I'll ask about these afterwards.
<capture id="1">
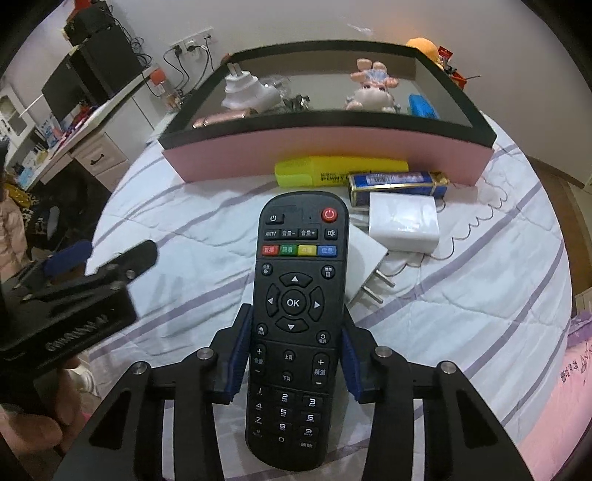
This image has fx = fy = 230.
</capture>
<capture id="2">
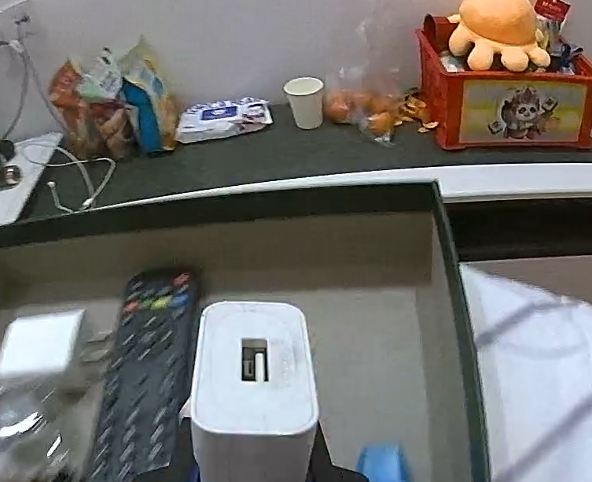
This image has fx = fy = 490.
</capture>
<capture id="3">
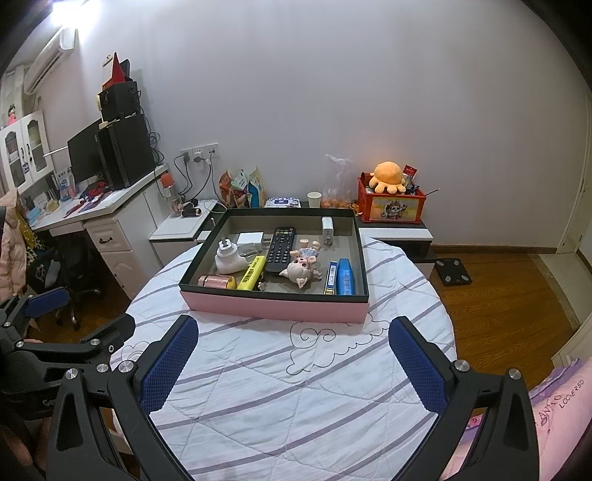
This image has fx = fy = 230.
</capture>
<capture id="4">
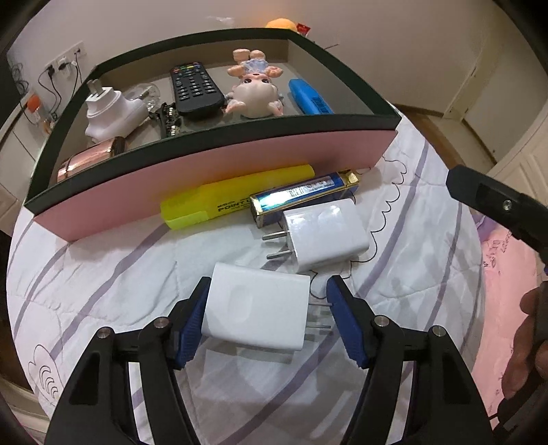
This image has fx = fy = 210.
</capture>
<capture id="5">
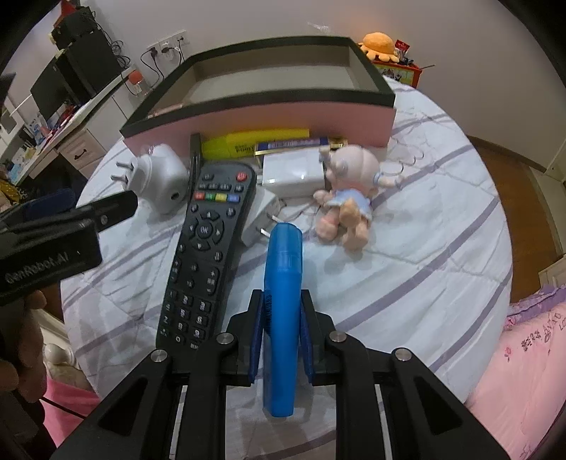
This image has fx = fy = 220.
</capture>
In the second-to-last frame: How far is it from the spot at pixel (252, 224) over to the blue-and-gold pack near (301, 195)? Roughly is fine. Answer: 37 millimetres.
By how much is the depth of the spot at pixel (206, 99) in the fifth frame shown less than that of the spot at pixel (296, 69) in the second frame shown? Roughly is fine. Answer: 731 millimetres.
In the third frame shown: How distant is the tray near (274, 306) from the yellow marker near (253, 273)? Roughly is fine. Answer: 81 millimetres.
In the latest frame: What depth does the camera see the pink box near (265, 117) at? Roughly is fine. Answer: 168 millimetres.
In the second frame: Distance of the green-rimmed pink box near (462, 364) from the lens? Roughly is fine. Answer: 173 millimetres.
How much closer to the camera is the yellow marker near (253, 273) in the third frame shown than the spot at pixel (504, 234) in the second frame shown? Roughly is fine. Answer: 474 millimetres.
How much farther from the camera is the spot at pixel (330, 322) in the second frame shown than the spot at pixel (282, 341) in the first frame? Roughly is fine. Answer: 146 millimetres.
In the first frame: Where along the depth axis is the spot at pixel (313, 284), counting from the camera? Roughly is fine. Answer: 98 millimetres.
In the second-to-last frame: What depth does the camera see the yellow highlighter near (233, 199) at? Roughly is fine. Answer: 126 millimetres.
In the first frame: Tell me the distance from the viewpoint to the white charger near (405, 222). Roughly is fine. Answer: 130 millimetres.
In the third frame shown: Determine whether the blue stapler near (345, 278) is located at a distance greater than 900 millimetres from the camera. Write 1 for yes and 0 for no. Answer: 0
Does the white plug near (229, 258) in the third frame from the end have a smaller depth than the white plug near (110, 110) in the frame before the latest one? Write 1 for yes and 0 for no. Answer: 0
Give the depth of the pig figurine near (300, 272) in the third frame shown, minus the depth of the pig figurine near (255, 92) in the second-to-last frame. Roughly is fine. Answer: 212 millimetres.
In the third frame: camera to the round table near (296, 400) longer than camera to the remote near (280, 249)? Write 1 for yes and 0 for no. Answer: 0
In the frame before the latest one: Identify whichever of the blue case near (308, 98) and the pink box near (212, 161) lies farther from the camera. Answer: The blue case.
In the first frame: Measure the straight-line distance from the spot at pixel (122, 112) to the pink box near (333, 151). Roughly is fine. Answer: 1049 millimetres.
